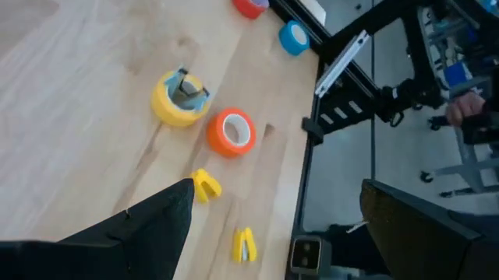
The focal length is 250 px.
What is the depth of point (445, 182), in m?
3.288
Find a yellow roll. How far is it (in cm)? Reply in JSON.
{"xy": [177, 117], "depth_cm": 27.9}
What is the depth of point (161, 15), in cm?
33.1
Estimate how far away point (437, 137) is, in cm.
365.4
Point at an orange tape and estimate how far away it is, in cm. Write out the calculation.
Position in the image: (231, 148)
Edges: (209, 144), (252, 122)
Size in pixels = √((252 − 209)² + (144 − 122)²) = 48 px
Physical size ≈ 6.5 cm
Depth = focal length × physical size ÷ size in pixels = 250 × 6.5 ÷ 48 = 33.9 cm
